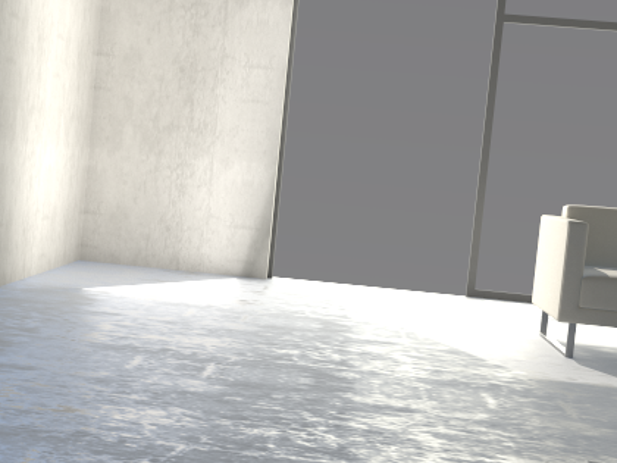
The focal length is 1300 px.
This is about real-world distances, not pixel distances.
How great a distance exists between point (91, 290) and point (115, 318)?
1.04m

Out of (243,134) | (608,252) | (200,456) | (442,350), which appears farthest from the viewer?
(243,134)

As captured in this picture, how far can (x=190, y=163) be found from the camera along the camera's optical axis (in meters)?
8.15

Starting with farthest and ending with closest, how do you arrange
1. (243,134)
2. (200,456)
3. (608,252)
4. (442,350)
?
1. (243,134)
2. (608,252)
3. (442,350)
4. (200,456)

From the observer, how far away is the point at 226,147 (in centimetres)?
814

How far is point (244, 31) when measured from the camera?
811 centimetres

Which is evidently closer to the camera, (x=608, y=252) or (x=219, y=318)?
(x=219, y=318)

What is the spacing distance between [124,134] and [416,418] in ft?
15.1

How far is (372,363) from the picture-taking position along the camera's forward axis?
16.3 ft

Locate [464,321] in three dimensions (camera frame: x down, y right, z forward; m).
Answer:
(0.47, 0.80, 6.86)

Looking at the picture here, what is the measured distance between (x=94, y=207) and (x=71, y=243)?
0.37 m

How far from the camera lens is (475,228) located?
829cm

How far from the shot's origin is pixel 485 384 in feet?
15.6

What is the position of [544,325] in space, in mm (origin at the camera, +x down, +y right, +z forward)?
(464, 1151, 6531)

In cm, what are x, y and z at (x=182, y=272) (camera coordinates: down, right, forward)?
(26, -78, 805)

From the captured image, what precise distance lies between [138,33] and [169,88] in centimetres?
40

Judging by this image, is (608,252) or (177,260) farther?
(177,260)

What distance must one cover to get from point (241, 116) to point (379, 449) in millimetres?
4898

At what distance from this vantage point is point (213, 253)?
8.17 meters

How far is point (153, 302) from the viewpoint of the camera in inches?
248

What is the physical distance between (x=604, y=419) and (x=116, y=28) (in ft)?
15.7

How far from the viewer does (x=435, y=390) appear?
14.8 ft
